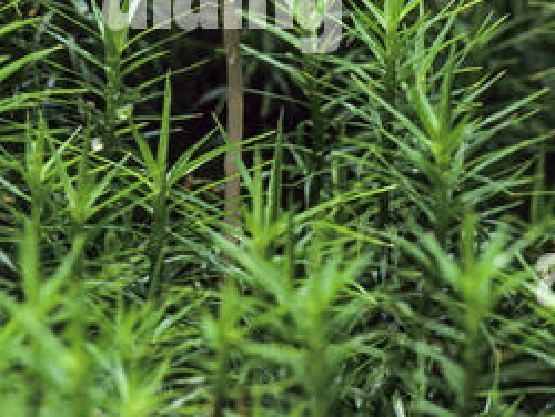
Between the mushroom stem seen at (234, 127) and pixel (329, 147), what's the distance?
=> Approx. 1.5 cm
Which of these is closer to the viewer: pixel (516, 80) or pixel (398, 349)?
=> Pixel (398, 349)
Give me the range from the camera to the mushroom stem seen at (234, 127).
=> Approx. 22.7 cm
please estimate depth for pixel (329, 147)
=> Approx. 23.4 cm
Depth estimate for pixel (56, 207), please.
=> Approx. 21.3 cm
